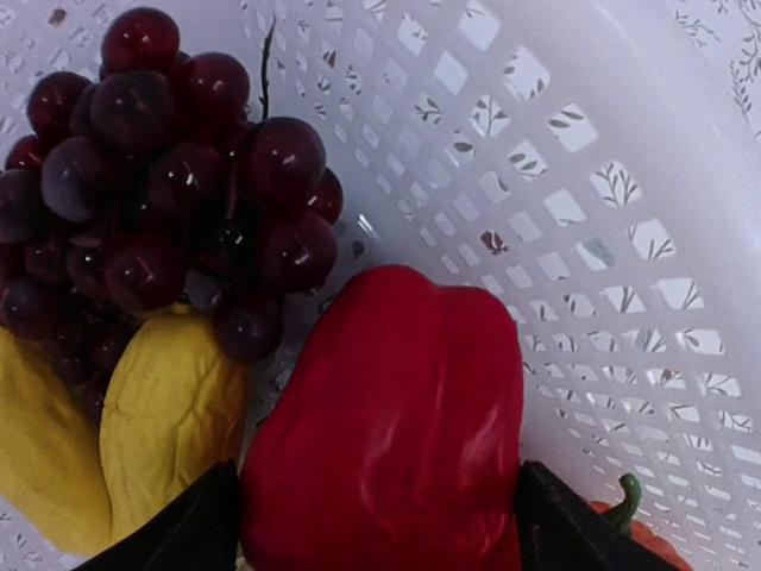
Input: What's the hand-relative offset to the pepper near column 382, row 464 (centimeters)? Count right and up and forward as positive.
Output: 0.1, 2.2, -1.1
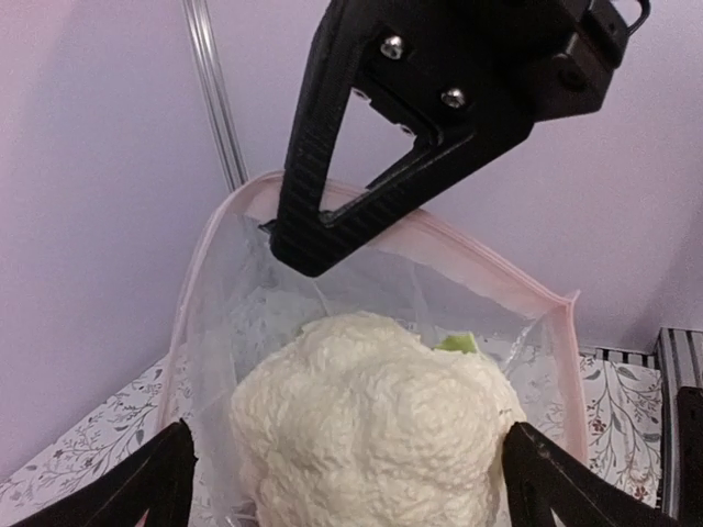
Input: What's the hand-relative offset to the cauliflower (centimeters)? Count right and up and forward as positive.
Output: 0.4, 1.2, -0.2
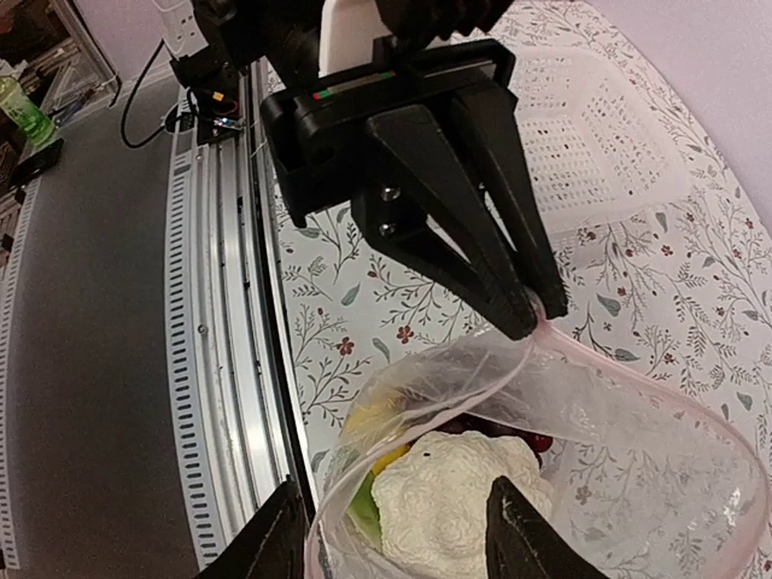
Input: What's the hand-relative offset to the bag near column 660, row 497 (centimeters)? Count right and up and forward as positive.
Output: 28.6, -25.2, 13.8
